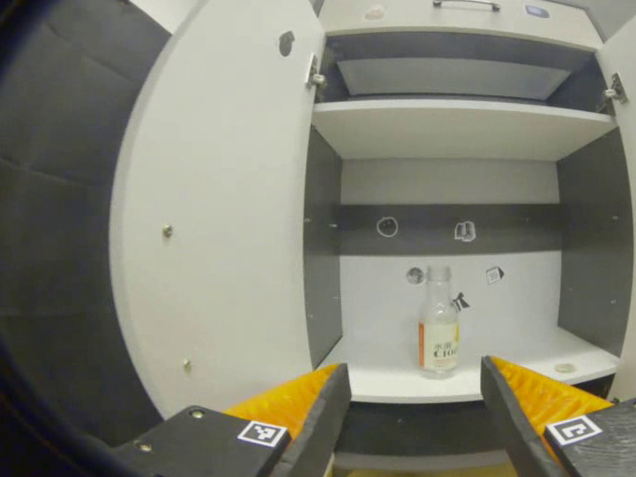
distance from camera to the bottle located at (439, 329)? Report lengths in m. 0.400 metres.
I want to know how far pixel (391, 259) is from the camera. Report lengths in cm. 64.2 centimetres.
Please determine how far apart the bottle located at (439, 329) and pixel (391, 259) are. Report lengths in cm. 26.4 centimetres.
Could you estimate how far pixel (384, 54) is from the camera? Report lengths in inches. 17.4 inches.
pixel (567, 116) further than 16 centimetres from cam Yes.
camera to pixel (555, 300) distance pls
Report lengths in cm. 52.0 centimetres.
